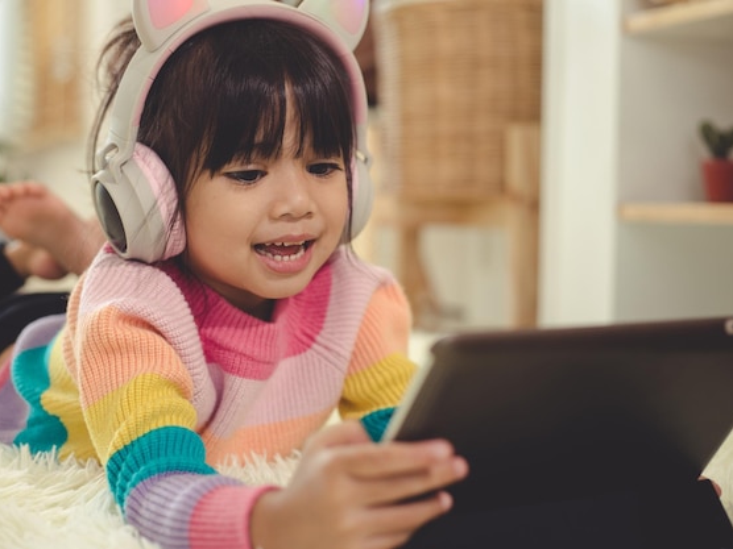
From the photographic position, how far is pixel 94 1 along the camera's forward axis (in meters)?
4.37

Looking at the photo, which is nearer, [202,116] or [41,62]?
[202,116]

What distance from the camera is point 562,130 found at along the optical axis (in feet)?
6.05

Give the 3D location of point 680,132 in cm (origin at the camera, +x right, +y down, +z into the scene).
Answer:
(55, -25, 172)

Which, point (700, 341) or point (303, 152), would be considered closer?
point (700, 341)

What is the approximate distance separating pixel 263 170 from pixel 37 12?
4.72m

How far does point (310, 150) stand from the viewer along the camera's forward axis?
30.4 inches

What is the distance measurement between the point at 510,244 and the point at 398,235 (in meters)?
0.43

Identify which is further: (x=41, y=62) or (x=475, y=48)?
(x=41, y=62)

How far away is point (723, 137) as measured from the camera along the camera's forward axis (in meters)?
1.56

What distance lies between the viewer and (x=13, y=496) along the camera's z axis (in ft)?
2.44

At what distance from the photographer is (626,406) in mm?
560

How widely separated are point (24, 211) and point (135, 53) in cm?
51

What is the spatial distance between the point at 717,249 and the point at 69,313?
51.4 inches

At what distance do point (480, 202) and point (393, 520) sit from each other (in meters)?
1.60

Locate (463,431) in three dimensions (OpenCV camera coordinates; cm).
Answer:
(5, 8, 52)

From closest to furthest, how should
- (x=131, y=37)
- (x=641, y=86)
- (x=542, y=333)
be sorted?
(x=542, y=333) < (x=131, y=37) < (x=641, y=86)

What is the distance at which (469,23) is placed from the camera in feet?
6.32

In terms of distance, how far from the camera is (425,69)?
1973 millimetres

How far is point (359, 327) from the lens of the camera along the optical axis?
0.91 m

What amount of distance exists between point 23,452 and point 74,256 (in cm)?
39

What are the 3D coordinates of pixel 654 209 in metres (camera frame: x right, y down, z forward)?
(0.46, -0.10, 1.59)

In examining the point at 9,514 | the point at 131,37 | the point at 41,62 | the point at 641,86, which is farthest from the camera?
the point at 41,62
